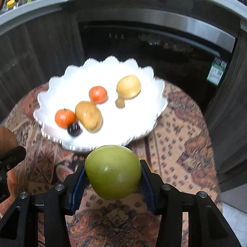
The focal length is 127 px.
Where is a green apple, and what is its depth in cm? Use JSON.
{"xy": [113, 173], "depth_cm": 8.5}
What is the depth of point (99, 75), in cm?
33.7
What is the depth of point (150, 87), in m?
0.277
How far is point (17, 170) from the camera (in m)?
0.221
